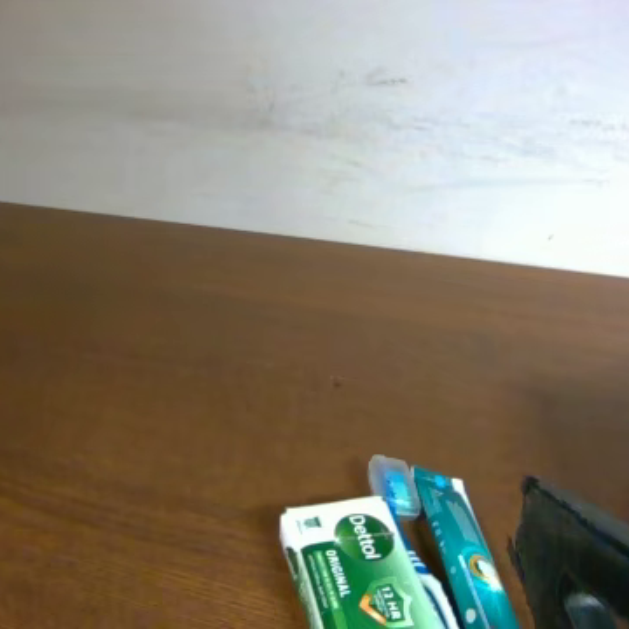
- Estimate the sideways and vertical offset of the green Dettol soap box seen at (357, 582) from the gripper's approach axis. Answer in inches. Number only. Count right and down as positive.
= [1.9, 5.5]
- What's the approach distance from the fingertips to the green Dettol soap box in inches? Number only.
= 3.8
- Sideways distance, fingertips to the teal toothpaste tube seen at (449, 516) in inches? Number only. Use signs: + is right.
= 4.1
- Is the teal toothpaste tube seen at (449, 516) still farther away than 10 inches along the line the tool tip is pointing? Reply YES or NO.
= NO
